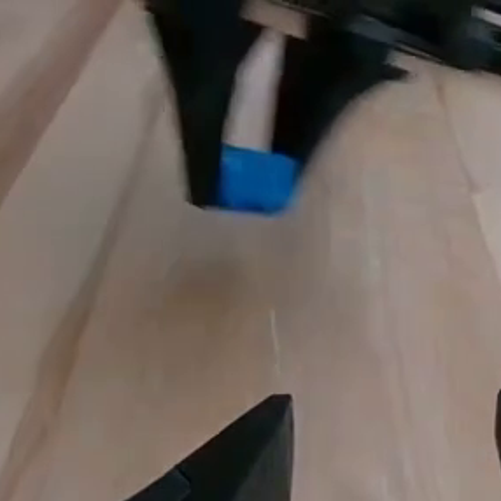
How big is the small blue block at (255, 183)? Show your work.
Real size ≈ 2.4 cm
Edges: (251, 213), (261, 151)
Size in pixels = √((261 - 251)² + (213 - 151)²) = 63 px
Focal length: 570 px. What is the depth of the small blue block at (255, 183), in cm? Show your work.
Depth = focal length · real size / size in pixels = 570 · 2.4 / 63 = 21.7 cm
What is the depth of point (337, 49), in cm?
21.8
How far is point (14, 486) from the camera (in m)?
0.159
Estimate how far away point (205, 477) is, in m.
0.072
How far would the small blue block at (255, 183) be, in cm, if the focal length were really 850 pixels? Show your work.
Depth = focal length · real size / size in pixels = 850 · 2.4 / 63 = 32.4 cm
